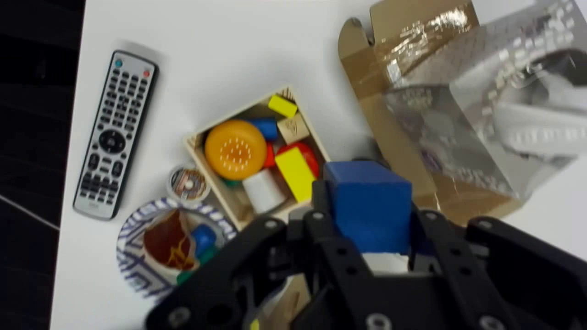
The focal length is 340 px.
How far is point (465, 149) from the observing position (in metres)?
0.269

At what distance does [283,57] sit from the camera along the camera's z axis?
1.282 feet

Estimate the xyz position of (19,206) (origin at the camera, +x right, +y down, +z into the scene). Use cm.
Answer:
(-93.0, 13.4, 113.3)

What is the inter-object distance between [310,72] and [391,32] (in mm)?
99

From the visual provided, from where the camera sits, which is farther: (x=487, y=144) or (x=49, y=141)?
(x=49, y=141)

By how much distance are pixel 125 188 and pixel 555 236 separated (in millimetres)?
580

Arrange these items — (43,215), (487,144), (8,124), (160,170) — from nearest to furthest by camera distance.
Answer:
(487,144) → (160,170) → (8,124) → (43,215)

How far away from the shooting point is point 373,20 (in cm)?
34.7

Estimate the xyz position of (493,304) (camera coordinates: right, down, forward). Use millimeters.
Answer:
(45, 31, 76)

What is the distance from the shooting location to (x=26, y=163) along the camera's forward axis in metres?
1.103

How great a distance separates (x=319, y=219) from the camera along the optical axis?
0.414 ft

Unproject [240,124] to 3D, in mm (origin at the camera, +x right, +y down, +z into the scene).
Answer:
(-60, -46, 364)

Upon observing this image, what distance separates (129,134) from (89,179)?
0.238 ft

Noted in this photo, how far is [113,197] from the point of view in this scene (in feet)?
1.313

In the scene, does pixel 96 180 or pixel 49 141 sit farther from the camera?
pixel 49 141

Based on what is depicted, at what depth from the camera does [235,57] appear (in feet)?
1.267

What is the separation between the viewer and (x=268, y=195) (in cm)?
38.9

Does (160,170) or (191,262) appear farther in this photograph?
(160,170)

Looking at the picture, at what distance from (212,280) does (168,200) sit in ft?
1.059

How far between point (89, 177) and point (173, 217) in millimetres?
105

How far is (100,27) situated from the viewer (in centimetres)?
36.8

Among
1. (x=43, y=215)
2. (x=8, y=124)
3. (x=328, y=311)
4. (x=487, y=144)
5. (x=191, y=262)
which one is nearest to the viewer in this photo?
(x=328, y=311)

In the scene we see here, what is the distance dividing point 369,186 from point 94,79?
1.220ft
